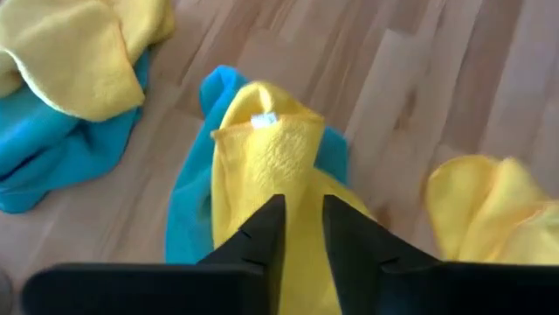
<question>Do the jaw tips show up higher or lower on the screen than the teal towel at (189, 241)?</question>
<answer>higher</answer>
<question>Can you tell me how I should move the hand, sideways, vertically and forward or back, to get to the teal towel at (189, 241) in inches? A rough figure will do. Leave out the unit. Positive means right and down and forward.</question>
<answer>-3, 3, 4</answer>
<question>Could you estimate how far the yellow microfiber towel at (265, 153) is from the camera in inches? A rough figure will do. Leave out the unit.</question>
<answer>8</answer>
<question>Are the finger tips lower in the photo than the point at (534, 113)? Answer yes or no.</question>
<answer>yes</answer>
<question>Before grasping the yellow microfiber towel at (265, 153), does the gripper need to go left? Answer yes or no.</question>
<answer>yes</answer>
